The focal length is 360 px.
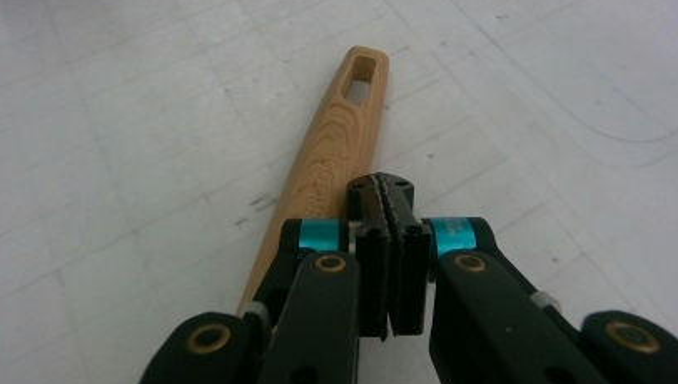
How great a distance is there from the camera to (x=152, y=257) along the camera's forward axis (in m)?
0.111

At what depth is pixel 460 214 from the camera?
117 mm

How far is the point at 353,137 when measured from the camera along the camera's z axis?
3.92 inches

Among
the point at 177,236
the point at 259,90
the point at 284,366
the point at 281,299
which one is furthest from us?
the point at 259,90

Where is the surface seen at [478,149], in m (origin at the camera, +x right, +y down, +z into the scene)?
(0.049, -0.015, 0.126)

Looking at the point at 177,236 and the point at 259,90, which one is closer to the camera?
the point at 177,236

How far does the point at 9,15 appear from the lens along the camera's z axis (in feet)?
0.487

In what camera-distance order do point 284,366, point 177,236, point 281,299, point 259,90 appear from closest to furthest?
point 284,366
point 281,299
point 177,236
point 259,90

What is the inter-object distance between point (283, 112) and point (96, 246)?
74 mm

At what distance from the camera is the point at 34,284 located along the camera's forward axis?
0.351 feet

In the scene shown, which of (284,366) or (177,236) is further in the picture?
(177,236)

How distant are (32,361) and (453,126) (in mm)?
147

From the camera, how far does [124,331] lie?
0.335 ft

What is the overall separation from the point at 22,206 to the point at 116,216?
0.103ft

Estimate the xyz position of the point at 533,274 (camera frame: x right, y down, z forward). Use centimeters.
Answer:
(5.9, 2.5, 11.0)

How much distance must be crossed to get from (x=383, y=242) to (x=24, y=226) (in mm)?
116

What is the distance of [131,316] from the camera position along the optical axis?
4.09 inches

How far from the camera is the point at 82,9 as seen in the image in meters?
0.150

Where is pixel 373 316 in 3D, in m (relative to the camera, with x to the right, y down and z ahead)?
(0.007, 0.026, 0.074)

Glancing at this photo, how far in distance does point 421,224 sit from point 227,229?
65 mm

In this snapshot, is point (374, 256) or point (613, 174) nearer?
point (374, 256)

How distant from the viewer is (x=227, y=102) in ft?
0.436
